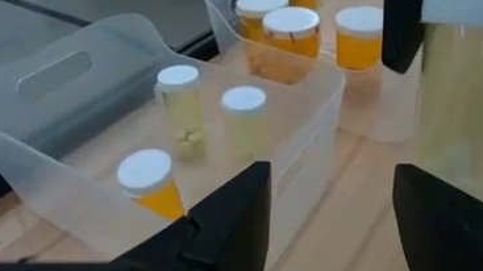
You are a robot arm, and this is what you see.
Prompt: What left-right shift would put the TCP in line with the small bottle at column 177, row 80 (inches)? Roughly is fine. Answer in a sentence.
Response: Compared with the fingertips, the small bottle at column 177, row 80 sits off to the side by 4 inches left.

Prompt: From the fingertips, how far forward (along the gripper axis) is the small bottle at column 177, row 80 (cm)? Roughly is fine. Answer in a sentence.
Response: In the gripper's forward direction, the gap from the tips to the small bottle at column 177, row 80 measures 16 centimeters.

